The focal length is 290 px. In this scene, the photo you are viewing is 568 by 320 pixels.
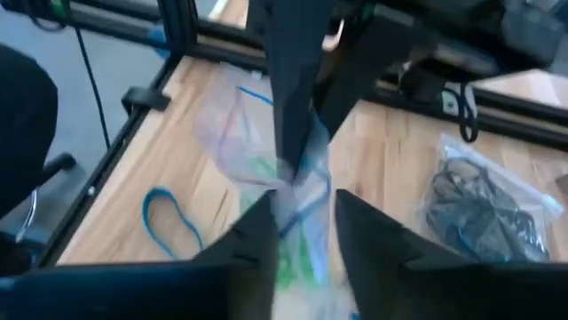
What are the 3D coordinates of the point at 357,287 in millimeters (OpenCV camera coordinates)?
(22, 38, 85)

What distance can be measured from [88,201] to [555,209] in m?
0.55

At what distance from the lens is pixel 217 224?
0.31 meters

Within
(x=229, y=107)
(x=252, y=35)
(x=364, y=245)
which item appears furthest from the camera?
(x=229, y=107)

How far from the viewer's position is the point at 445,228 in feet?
0.99

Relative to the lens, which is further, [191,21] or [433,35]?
[191,21]

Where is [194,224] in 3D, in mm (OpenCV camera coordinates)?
(-94, 69, 308)

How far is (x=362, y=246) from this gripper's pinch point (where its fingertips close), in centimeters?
3.2

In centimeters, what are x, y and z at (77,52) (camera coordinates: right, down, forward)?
(-100.8, -52.7, 139.9)

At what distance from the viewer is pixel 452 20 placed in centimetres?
11.6

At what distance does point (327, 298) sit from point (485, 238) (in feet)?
0.56

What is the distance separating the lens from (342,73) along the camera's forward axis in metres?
0.11

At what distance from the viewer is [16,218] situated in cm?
94.4

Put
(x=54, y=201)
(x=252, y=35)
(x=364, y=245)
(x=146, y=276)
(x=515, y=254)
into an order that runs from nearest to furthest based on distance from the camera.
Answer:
(x=146, y=276) → (x=364, y=245) → (x=252, y=35) → (x=515, y=254) → (x=54, y=201)

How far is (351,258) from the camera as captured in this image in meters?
0.09

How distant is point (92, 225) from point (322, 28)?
1.003ft

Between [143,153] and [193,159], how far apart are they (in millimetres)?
61

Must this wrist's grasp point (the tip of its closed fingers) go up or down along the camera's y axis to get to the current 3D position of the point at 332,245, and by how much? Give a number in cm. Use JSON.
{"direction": "down", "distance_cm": 7.5}

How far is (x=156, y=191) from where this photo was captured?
31.5 centimetres

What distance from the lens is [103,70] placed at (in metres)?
1.36

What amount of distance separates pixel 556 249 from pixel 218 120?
1.475ft

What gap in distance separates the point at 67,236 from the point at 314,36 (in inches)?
12.41

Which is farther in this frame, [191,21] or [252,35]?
[191,21]

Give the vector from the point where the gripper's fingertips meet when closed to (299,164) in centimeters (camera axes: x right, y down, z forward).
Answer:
(-0.3, -1.6, 1.3)

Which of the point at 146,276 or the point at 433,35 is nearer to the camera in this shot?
the point at 146,276

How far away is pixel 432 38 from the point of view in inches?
4.14

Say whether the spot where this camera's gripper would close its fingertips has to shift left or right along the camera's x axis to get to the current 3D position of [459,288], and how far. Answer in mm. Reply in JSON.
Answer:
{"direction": "right", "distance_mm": 17}
